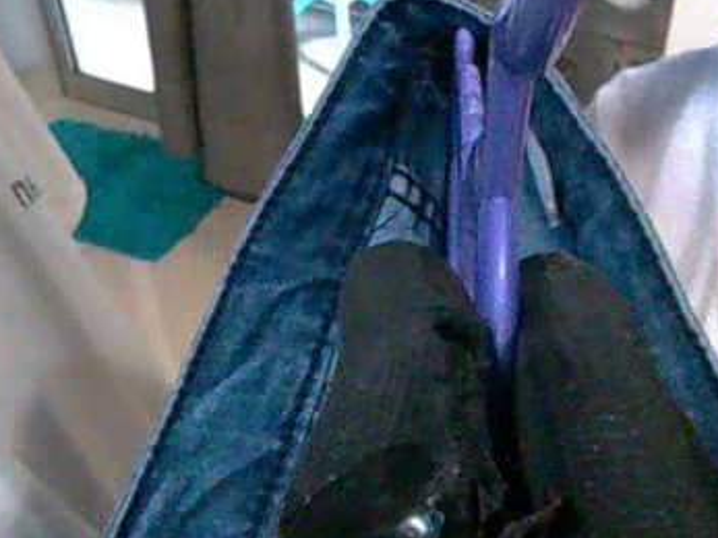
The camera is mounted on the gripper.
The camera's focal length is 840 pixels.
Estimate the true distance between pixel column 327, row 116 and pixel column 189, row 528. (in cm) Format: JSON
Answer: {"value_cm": 9.0}
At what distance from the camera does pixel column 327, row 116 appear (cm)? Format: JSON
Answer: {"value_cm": 18.8}
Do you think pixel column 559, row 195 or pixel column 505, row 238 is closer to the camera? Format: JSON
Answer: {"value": "pixel column 505, row 238"}
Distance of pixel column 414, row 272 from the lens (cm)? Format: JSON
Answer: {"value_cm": 8.4}
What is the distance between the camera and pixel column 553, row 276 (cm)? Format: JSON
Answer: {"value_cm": 8.5}
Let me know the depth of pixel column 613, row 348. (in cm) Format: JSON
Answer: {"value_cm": 7.4}
